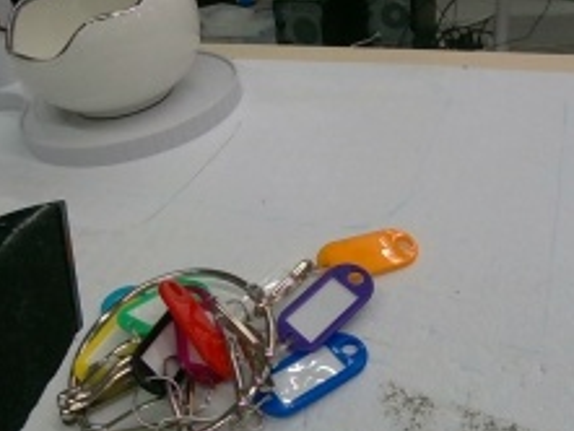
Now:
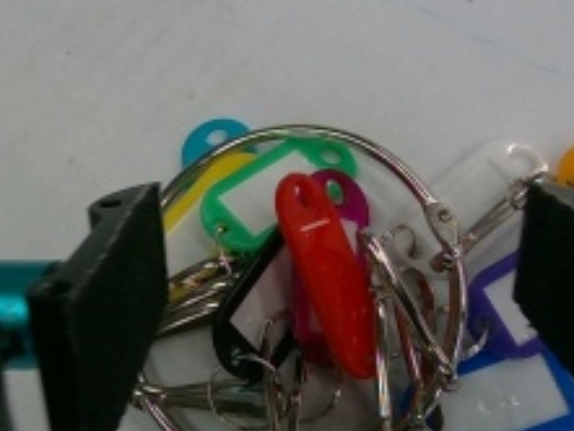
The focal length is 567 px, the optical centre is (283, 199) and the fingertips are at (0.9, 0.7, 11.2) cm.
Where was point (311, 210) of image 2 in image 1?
[181, 297]
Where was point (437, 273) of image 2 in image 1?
[258, 317]
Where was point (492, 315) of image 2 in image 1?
[292, 331]
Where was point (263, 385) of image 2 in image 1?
[167, 395]
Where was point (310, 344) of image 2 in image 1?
[194, 370]
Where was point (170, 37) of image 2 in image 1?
[84, 256]
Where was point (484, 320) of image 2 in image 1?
[288, 334]
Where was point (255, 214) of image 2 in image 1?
[150, 315]
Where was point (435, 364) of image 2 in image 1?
[261, 353]
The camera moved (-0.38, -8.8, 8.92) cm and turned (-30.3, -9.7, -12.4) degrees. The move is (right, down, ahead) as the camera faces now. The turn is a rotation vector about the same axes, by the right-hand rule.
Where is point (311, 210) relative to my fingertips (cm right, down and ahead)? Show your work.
Same point in image 1: (181, 297)
Lens distortion: small
Corrected for the turn = (181, 297) rotated by (30.3, 9.7, 12.4) degrees = (291, -25)
Shift in y = -25 - 210 = -235 px
Pixels from centre = -25 - 199 = -224 px
Depth = (focal length × move down - pixels from centre × move ahead) / shift = (567 × (-8.8) - (-224) × 8.92) / (-235) = (-4989.6 - (-1998.08)) / (-235) = -2991.52 / (-235) = 12.7 cm
Right of the camera = (x - centre x) × depth / focal length = (311 - 283) × 12.7 / 567 = 0.6 cm
Down from the camera = (y - centre y) × depth / focal length = (210 - 199) × 12.7 / 567 = 0.2 cm
Offset = (right, down, depth) - fingertips = (0.6, 0.2, 12.7) - (0.9, 0.7, 11.2) = (-0.3, -0.5, 1.5) cm
Would the fingertips close on that exact spot? no
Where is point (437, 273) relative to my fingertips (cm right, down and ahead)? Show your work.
Same point in image 1: (258, 317)
Lens distortion: small
Corrected for the turn = (258, 317) rotated by (30.3, 9.7, 12.4) degrees = (365, 13)
Shift in y = 13 - 273 = -260 px
Pixels from centre = 13 - 199 = -186 px
Depth = (focal length × move down - pixels from centre × move ahead) / shift = (567 × (-8.8) - (-186) × 8.92) / (-260) = (-4989.6 - (-1659.12)) / (-260) = -3330.48 / (-260) = 12.8 cm
Right of the camera = (x - centre x) × depth / focal length = (437 - 283) × 12.8 / 567 = 3.5 cm
Down from the camera = (y - centre y) × depth / focal length = (273 - 199) × 12.8 / 567 = 1.7 cm
Offset = (right, down, depth) - fingertips = (3.5, 1.7, 12.8) - (0.9, 0.7, 11.2) = (2.6, 1.0, 1.6) cm
Would the fingertips close on that exact spot? maybe
